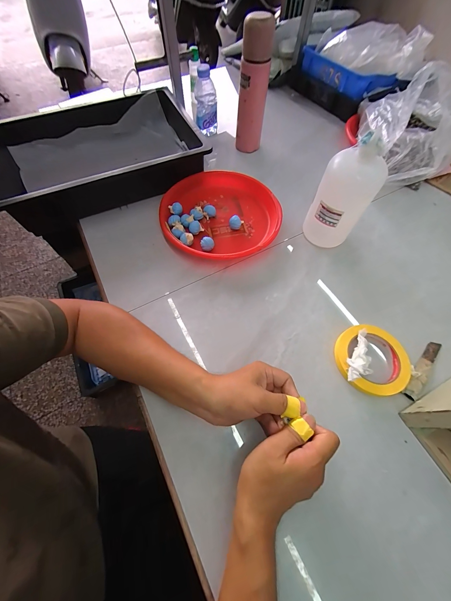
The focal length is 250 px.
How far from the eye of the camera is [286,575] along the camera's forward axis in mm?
306

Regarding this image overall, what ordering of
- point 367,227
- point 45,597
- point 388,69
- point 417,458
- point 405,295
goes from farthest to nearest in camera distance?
1. point 388,69
2. point 367,227
3. point 405,295
4. point 417,458
5. point 45,597

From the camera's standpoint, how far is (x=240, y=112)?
1.888 feet

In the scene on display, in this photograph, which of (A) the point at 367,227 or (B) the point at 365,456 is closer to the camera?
(B) the point at 365,456

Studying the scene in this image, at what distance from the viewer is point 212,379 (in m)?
0.326

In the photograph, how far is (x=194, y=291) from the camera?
0.467 m

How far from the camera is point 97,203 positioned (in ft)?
1.690

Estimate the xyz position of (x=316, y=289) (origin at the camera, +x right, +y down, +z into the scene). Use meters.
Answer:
(0.176, -0.024, 0.478)

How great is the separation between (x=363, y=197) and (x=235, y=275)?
0.252m

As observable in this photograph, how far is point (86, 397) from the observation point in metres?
1.043

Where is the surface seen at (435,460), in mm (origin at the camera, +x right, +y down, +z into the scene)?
(281, 213, 353)

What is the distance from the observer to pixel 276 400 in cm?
30.9

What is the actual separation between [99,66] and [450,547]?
10.218 ft

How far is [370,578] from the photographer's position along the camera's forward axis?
1.015 ft

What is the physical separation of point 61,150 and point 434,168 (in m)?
0.873

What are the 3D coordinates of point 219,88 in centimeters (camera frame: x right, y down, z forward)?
(-2.5, -88.1, 96.1)

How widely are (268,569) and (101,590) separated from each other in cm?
28.1

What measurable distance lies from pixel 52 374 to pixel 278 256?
1115mm

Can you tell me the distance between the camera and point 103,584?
14.75 inches

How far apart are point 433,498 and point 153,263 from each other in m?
0.547

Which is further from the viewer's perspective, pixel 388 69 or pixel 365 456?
pixel 388 69

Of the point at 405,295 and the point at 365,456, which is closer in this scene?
the point at 365,456

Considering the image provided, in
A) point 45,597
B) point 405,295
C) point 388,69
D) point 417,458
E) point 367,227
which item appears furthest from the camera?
point 388,69
